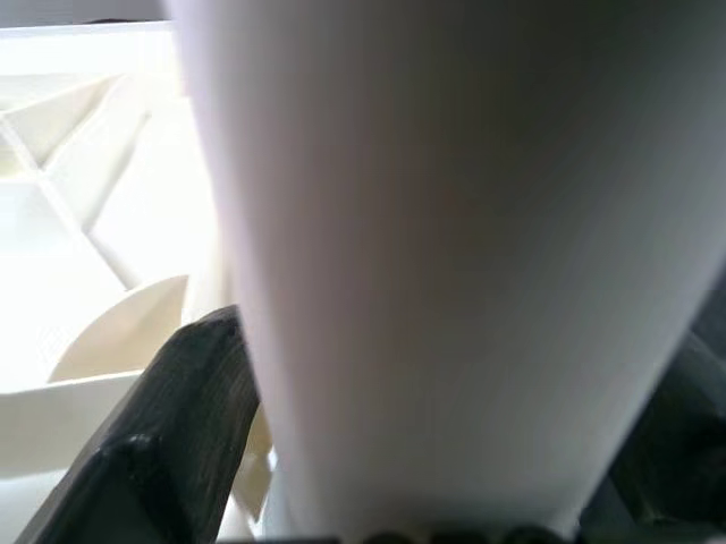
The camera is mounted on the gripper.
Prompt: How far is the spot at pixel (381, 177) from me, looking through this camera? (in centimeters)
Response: 4.4 centimetres

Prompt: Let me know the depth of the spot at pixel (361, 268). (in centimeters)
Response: 5.0 centimetres

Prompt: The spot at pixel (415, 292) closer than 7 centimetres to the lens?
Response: yes

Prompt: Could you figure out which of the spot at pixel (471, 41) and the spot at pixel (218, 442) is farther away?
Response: the spot at pixel (218, 442)

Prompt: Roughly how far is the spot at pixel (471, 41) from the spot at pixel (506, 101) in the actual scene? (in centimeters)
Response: 0.6 centimetres

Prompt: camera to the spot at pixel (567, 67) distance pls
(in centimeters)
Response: 3.8 centimetres

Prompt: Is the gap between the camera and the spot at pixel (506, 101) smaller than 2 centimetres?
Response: no

